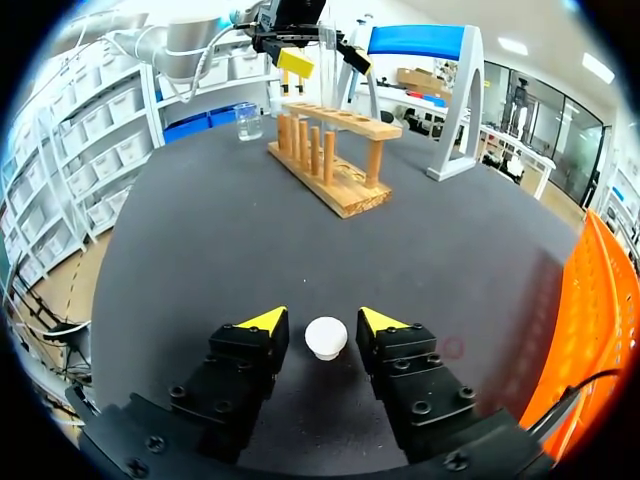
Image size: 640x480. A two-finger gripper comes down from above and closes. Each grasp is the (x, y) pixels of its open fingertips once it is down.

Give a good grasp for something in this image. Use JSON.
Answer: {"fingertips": [[289, 345], [362, 345]]}

